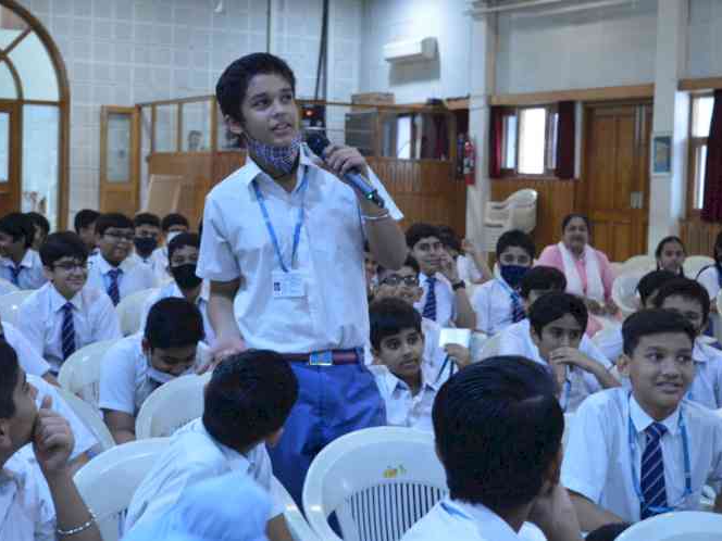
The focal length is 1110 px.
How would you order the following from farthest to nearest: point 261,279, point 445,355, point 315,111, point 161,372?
point 315,111, point 445,355, point 161,372, point 261,279

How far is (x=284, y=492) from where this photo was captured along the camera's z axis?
2.47 m

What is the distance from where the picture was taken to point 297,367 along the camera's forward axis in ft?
8.19

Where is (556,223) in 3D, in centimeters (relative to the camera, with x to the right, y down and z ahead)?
(232, -56, 1319)

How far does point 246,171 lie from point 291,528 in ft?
2.67

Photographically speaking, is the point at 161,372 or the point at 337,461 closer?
the point at 337,461

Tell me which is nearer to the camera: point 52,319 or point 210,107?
point 52,319

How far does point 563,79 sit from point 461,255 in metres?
5.67

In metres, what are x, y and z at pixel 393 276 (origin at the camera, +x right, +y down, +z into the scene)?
(0.16, 0.03, 5.50)

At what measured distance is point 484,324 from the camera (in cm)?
616

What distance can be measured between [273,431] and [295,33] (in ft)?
47.5

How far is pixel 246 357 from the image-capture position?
2.30m

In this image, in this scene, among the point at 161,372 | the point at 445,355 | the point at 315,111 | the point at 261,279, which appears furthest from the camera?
the point at 315,111

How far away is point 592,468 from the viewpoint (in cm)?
278

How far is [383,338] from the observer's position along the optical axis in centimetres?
396

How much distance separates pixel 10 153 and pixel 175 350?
12336 mm

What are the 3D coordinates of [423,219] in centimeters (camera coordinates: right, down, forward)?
(81, -65, 1430)

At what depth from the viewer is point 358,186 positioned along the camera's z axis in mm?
2393

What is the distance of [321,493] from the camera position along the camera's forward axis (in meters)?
2.59

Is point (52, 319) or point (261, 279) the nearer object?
point (261, 279)

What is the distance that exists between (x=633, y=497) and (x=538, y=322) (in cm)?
143

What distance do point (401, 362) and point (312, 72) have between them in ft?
42.3

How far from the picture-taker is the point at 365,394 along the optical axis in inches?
105
